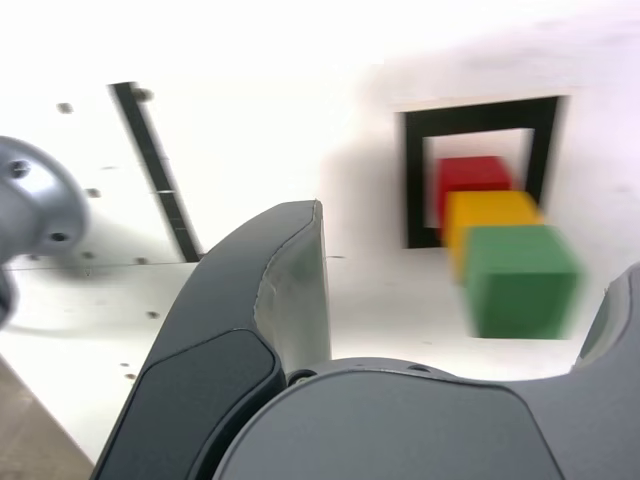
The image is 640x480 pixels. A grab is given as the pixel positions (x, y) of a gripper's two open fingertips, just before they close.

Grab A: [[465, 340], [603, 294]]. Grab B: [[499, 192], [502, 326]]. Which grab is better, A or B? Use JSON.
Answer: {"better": "B", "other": "slips"}

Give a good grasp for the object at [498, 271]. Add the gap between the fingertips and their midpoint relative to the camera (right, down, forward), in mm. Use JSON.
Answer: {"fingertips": [[423, 277], [585, 279]], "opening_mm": 81, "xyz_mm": [96, 20, 202]}

